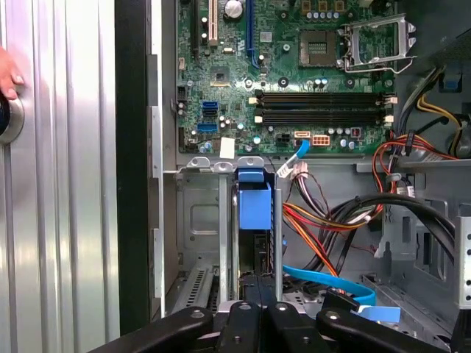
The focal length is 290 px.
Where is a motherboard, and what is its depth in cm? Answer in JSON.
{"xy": [266, 82], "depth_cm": 33.2}
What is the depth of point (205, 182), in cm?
35.0
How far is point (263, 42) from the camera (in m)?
0.331
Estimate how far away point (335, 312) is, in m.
0.112
